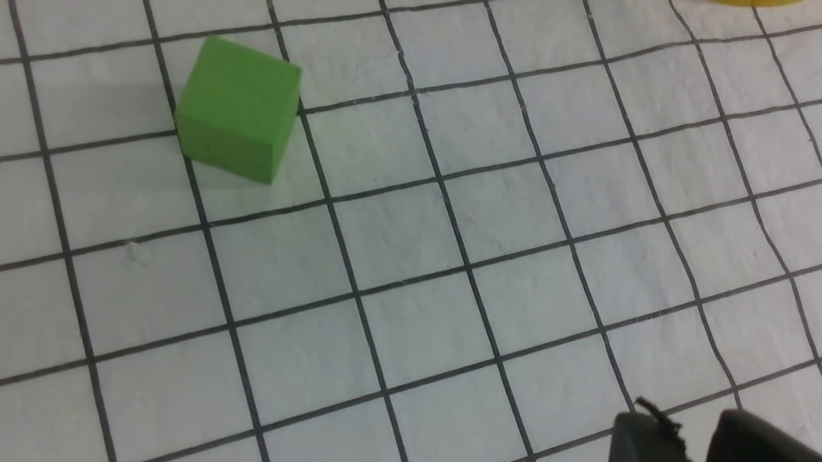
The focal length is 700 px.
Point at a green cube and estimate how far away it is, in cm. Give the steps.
Location: (238, 107)
Opposite edges: (217, 166), (257, 51)
Apparent size = sqrt((257 - 217)^2 + (166 - 51)^2) = 122 px
True size: about 4.5 cm
Depth = focal length * true size / apparent size = 700 * 4.5 / 122 = 25.8 cm
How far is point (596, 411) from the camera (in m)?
0.28
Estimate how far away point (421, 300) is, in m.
0.28
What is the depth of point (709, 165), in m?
0.32
